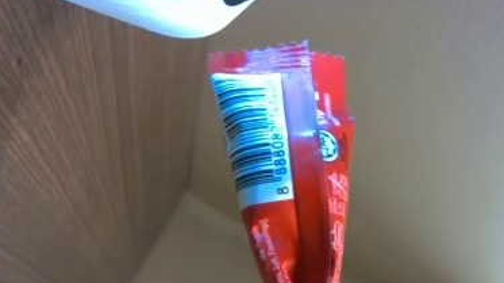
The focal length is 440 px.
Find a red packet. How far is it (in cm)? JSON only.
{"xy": [277, 84], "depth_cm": 9.4}
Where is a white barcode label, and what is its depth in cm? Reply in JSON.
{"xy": [247, 92], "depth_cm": 9.4}
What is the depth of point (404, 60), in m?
0.284
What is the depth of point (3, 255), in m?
0.228
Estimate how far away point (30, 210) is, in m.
0.232
